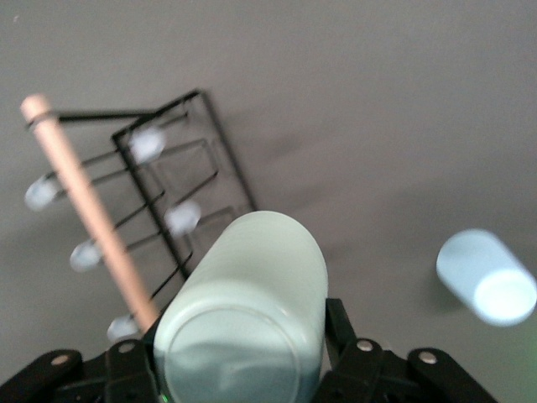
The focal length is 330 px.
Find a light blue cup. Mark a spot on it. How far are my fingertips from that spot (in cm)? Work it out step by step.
Where the fingertips would meet: pixel (249, 321), depth ~ 16.4 cm
Light blue cup: pixel (487, 277), depth ~ 30.6 cm
Ahead = object depth - fingertip depth = 30.6 - 16.4 = 14.2 cm
Right of the fingertips ~ 21.7 cm
Down from the fingertips ~ 1.1 cm
Total distance = sqrt(ahead**2 + right**2 + down**2) = sqrt(14.2**2 + 21.7**2 + 1.1**2) = 26.0 cm
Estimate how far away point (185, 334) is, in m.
0.111
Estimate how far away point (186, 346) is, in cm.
11.1
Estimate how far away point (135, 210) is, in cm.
42.7
